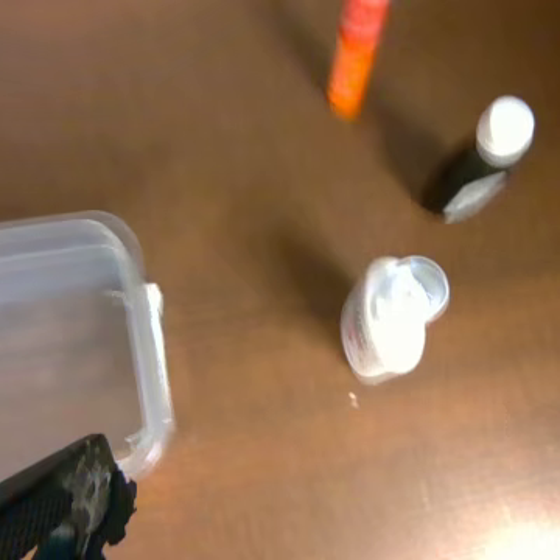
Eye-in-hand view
Does a push to the left in the image carry the dark bottle at (470,181) away from or toward the orange tube?
=> toward
Which half of the picture would contain the dark bottle at (470,181), left or right, after a flip that keeps the left and right edges where they are?
=> right
Rotating the picture 90 degrees counterclockwise, which would sit farther right, the orange tube or the dark bottle at (470,181)?
=> the dark bottle
